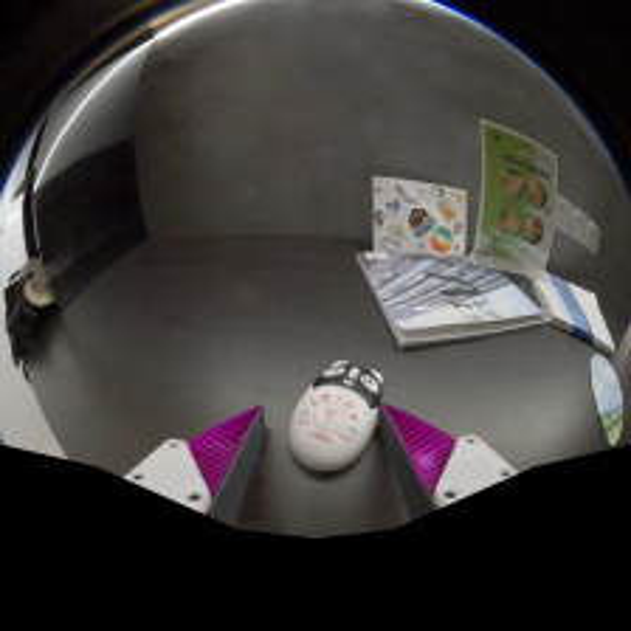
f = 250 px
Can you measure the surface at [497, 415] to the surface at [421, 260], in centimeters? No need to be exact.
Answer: Roughly 31 centimeters.
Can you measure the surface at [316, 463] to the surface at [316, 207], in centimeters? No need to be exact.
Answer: Roughly 50 centimeters.
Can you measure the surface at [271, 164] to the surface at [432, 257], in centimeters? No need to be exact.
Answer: Roughly 40 centimeters.
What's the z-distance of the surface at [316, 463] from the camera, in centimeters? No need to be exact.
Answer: Roughly 14 centimeters.
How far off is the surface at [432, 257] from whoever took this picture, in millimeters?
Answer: Roughly 434 millimeters.
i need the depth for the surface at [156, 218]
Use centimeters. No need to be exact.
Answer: Roughly 61 centimeters.
